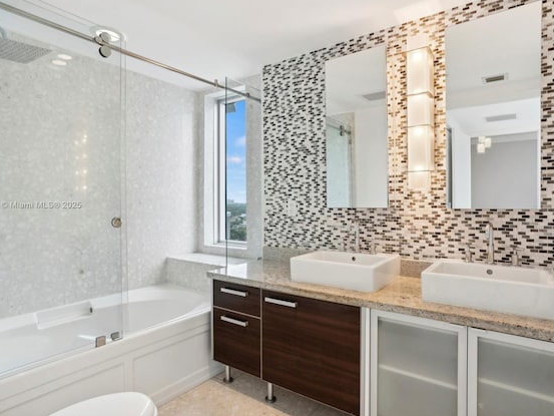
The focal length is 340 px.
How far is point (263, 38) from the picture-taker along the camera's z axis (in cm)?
252

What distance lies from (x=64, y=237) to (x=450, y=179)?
246 cm

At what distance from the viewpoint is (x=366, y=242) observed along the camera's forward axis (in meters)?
2.45

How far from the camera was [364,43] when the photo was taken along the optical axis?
8.05ft

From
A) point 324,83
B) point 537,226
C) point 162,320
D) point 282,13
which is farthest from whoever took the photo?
point 162,320

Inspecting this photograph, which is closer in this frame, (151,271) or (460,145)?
(460,145)

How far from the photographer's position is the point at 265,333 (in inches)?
84.1

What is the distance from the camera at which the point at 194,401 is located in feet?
7.46

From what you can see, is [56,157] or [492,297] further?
[56,157]

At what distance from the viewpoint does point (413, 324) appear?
1673 mm

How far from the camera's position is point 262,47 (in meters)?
2.66

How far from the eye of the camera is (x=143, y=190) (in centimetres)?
346

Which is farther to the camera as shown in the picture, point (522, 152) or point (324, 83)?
point (324, 83)

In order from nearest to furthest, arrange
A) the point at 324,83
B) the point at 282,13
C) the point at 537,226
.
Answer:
the point at 537,226 < the point at 282,13 < the point at 324,83

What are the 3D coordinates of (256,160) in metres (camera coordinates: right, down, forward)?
(-0.18, -0.42, 3.08)

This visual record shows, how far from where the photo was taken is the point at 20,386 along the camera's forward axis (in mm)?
1633

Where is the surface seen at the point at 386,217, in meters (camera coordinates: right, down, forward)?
(0.75, 0.06, 2.36)

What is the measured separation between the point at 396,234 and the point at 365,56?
4.13 feet

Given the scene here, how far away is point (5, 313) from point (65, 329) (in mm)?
425

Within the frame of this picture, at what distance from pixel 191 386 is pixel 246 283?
0.91m

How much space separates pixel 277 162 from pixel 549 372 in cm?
215

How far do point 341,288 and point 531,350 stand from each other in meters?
0.87

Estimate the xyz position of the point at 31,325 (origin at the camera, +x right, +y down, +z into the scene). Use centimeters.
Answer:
(-157, 75, 218)
